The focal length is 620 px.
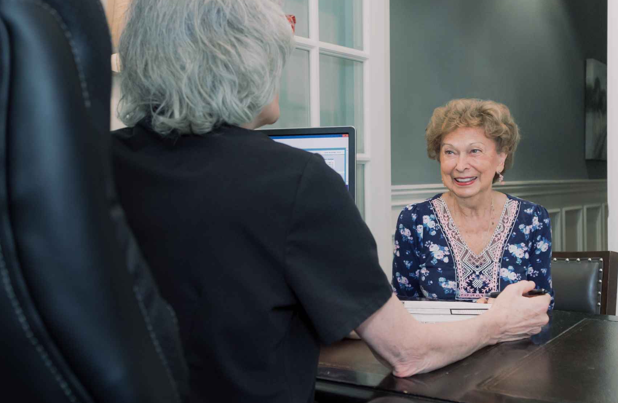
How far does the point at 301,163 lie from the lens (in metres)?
0.78

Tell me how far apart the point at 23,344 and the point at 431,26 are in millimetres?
3723

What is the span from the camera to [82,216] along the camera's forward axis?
0.40 metres

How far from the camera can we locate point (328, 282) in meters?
0.78

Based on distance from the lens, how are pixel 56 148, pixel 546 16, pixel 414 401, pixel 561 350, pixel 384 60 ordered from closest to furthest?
pixel 56 148 < pixel 414 401 < pixel 561 350 < pixel 384 60 < pixel 546 16

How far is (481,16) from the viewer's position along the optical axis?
14.0 ft

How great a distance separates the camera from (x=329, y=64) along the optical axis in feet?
8.53

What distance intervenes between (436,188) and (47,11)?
3.60m

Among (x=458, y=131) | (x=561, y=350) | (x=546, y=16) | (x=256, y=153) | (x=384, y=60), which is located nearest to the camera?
(x=256, y=153)

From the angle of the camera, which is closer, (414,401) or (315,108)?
(414,401)

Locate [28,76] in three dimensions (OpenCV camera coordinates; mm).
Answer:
(-174, -78, 386)

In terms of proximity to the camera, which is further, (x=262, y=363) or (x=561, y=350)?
(x=561, y=350)

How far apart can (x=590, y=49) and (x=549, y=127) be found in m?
1.33

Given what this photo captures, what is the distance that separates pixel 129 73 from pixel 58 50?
1.51 feet

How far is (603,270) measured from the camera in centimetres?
183

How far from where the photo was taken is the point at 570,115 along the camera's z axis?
5726 millimetres

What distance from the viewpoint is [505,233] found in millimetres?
1982

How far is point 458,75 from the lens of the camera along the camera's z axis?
13.4ft

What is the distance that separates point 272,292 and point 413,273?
4.55ft

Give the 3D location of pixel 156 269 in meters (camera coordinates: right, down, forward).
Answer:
(-0.19, 0.08, 0.76)

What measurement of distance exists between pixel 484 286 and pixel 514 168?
3.04 m

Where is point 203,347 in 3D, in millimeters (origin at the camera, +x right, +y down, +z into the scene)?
(-128, 177, 757)

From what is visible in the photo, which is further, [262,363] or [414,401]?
[414,401]
